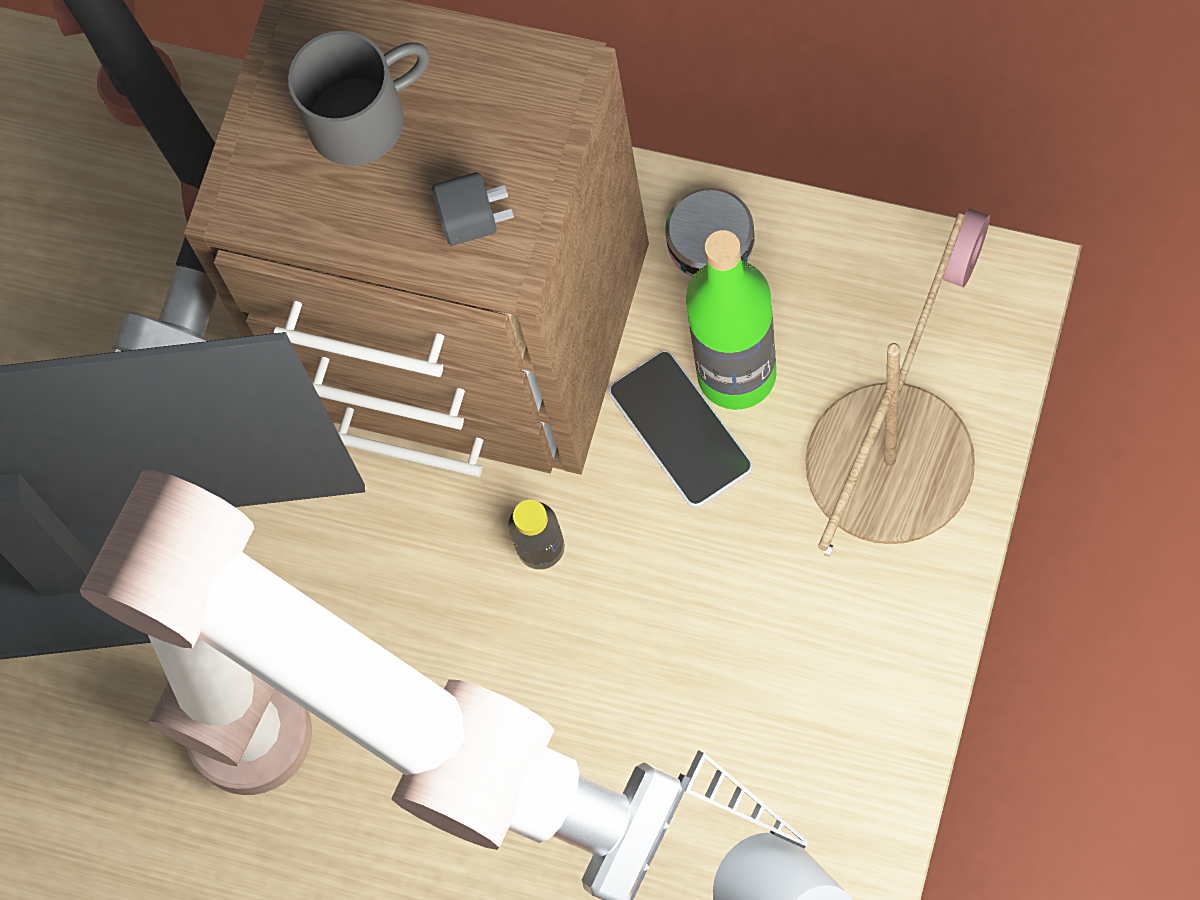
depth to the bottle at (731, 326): 247 centimeters.
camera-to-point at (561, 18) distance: 374 centimeters.
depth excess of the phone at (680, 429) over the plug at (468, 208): 39 centimeters.
